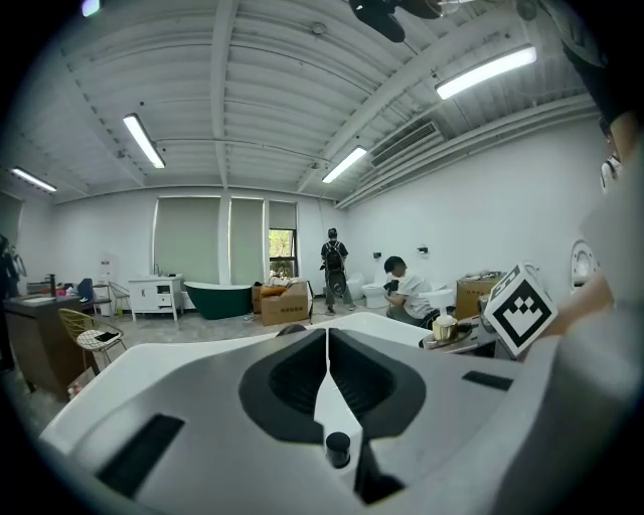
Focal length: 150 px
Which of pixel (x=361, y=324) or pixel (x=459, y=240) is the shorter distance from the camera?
Pixel (x=361, y=324).
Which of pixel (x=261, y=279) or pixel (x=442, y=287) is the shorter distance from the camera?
Pixel (x=442, y=287).
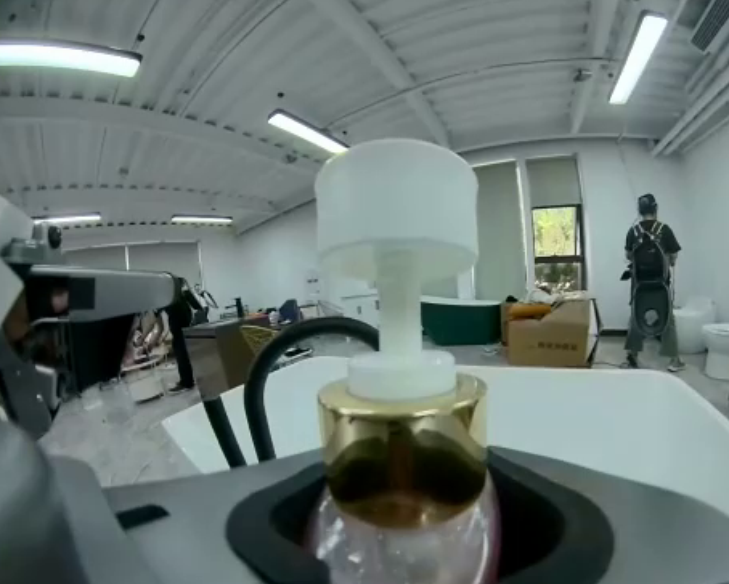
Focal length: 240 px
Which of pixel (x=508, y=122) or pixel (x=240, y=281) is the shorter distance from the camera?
Pixel (x=508, y=122).
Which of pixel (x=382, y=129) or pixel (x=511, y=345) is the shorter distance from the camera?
Pixel (x=511, y=345).
